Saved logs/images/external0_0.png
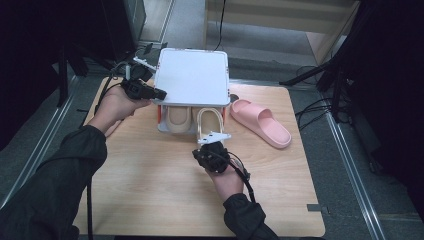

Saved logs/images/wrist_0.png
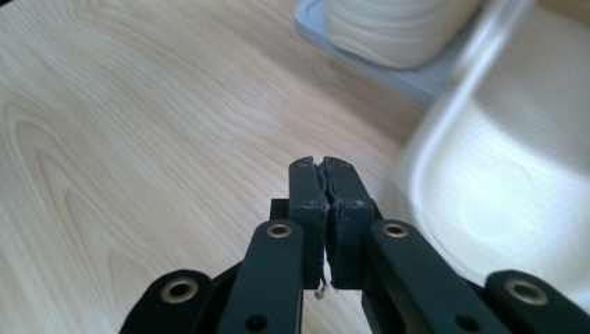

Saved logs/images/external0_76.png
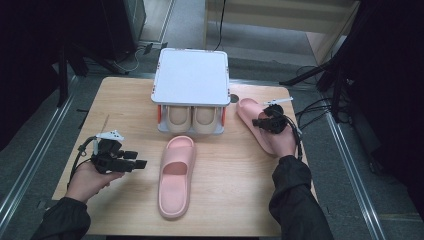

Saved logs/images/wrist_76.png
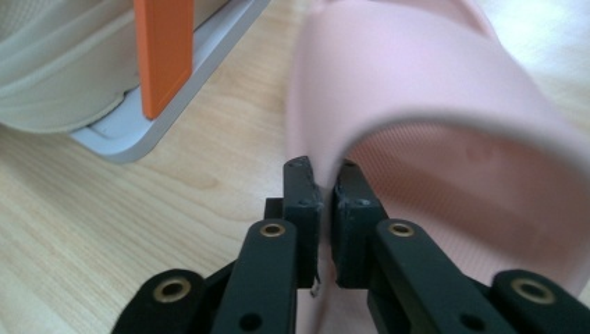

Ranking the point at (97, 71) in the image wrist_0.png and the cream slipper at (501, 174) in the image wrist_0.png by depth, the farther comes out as the point at (97, 71) in the image wrist_0.png.
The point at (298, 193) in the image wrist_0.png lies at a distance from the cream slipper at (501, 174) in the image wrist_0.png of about 14.3 cm.
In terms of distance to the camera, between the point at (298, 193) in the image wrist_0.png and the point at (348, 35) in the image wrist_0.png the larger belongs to the point at (348, 35) in the image wrist_0.png.
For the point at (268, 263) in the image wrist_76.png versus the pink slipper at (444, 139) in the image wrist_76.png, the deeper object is the pink slipper at (444, 139) in the image wrist_76.png.
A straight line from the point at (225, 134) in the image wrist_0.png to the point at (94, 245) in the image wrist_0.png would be 10.5 cm long.
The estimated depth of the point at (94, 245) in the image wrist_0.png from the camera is 18.0 cm.
